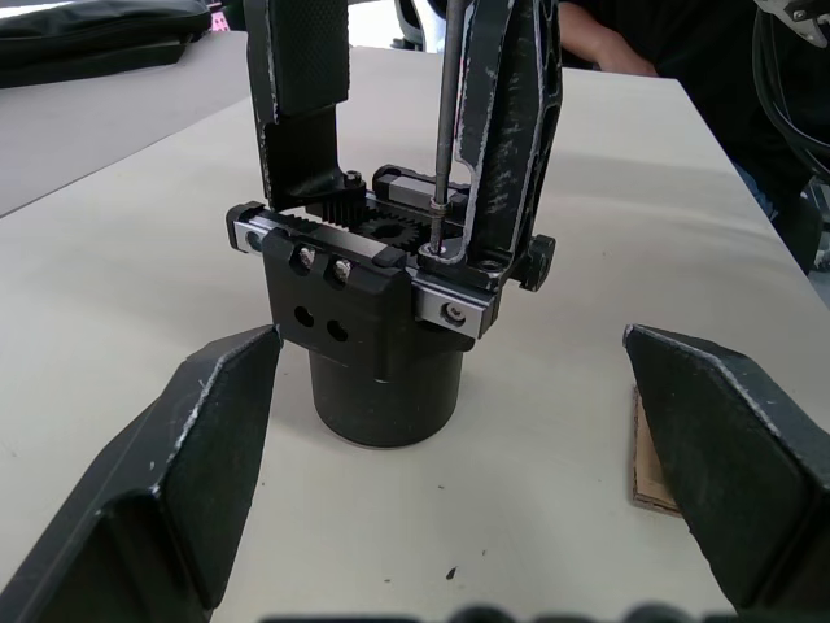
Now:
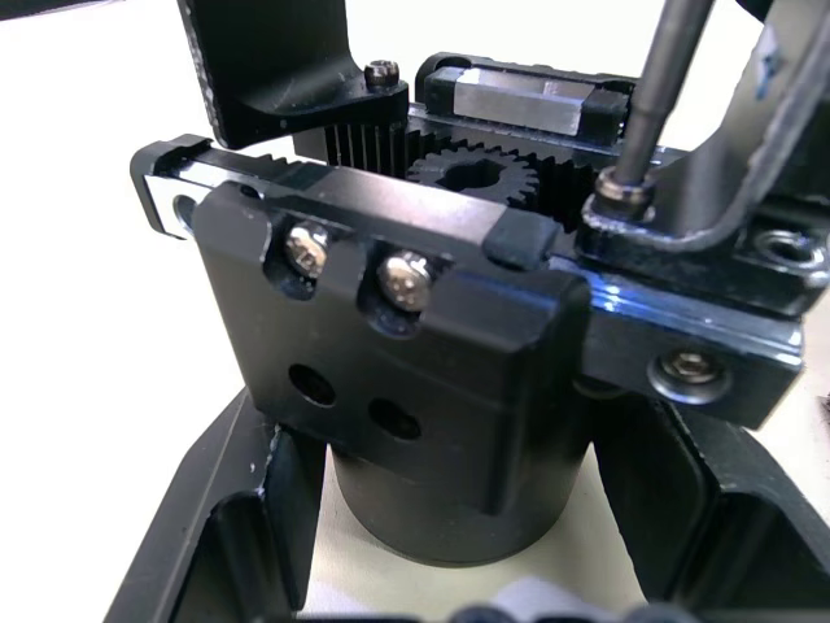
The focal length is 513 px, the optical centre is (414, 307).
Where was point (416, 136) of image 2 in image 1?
[367, 210]
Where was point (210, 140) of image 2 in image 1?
[264, 205]
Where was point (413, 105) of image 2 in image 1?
[369, 192]
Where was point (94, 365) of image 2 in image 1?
[167, 331]
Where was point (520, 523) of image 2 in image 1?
[407, 413]
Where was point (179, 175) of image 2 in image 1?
[250, 222]
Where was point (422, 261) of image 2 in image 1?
[349, 263]
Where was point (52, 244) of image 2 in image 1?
[135, 255]
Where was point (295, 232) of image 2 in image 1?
[302, 250]
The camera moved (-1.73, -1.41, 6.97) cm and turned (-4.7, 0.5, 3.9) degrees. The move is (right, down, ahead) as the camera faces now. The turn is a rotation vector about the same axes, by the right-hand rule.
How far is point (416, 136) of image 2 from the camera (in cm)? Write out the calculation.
Same point in image 1: (367, 210)
Lens distortion: small
Without the rotation = (367, 210) rotated by (4.7, -0.5, -3.9) degrees = (353, 169)
Shift in x = 353 - 416 = -63 px
Pixels from centre = 353 - 414 = -61 px
Depth = (focal length × move right - pixels from centre × move ahead) / shift = (513 × (-1.73) - (-61) × 6.97) / (-63) = (-887.49 - (-425.17)) / (-63) = -462.32 / (-63) = 7.3 cm
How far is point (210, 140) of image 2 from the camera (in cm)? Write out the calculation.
Same point in image 1: (264, 205)
Lens distortion: small
Without the rotation = (264, 205) rotated by (4.7, -0.5, -3.9) degrees = (248, 171)
Shift in x = 248 - 210 = 38 px
Pixels from centre = 248 - 414 = -166 px
Depth = (focal length × move right - pixels from centre × move ahead) / shift = (513 × (-1.73) - (-166) × 6.97) / 38 = (-887.49 - (-1157.02)) / 38 = 269.53 / 38 = 7.1 cm
